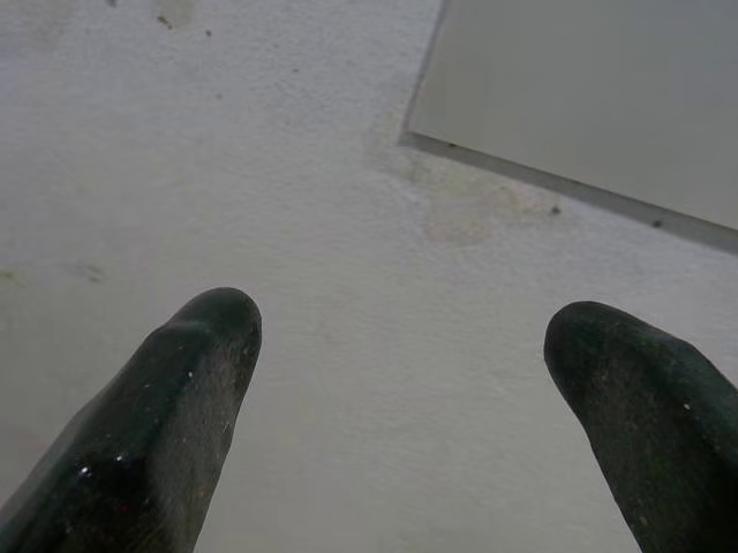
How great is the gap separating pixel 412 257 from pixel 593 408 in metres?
0.21

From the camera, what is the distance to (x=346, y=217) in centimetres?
29.7

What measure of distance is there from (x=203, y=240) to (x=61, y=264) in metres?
0.13

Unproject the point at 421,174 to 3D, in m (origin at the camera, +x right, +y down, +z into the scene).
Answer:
(0.027, -0.060, 0.276)

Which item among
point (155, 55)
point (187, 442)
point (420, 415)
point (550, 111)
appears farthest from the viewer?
point (420, 415)

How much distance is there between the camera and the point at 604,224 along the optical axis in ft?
0.86

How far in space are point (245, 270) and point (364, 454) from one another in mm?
172

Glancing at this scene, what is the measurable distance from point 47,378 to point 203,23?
13.55 inches

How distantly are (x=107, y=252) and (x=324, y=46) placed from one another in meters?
0.23

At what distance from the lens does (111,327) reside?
0.38 metres

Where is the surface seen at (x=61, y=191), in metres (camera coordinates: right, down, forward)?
(-0.229, -0.062, 0.339)

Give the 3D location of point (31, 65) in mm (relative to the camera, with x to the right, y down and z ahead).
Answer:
(-227, -139, 306)

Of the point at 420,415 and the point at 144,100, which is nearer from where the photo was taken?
the point at 144,100

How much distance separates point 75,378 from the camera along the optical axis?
0.41 metres

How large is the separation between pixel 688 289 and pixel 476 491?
0.21m

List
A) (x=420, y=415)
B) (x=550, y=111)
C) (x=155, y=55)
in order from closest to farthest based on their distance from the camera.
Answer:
(x=550, y=111)
(x=155, y=55)
(x=420, y=415)

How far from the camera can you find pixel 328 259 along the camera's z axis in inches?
12.24

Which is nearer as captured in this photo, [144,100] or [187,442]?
[187,442]

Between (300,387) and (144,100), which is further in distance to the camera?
(300,387)

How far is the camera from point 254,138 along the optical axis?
0.953ft

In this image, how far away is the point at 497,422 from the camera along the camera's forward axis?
1.079ft

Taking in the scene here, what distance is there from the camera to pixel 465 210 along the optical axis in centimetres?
27.8

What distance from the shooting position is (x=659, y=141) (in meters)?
0.24
